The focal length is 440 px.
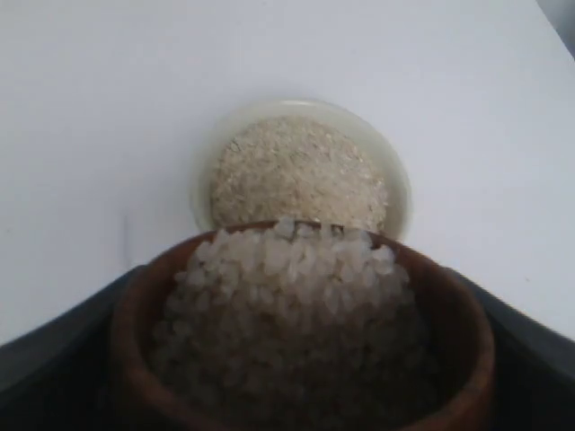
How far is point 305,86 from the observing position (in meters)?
0.356

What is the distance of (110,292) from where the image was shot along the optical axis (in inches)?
3.87

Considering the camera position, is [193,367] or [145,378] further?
[193,367]

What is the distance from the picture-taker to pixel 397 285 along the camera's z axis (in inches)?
4.32

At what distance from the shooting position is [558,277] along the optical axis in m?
0.295

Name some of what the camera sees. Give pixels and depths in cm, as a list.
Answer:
- cup (458, 360): 9.3 cm
- bowl (395, 192): 26.0 cm

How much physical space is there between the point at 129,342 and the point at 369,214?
0.195 metres

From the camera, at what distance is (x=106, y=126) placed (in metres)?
0.318

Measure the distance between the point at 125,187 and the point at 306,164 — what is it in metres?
0.123

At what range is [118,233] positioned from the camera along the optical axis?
0.278 meters

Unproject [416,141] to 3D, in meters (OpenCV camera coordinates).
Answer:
(0.099, -0.043, 0.340)

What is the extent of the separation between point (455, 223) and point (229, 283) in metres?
0.240

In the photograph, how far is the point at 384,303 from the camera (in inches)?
4.20

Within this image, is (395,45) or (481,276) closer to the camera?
(481,276)

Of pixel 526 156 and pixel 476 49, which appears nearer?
pixel 526 156

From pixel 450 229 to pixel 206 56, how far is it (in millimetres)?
232

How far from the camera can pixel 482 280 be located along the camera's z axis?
0.947 ft

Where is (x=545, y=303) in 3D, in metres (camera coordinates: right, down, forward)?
(0.165, 0.067, 0.285)
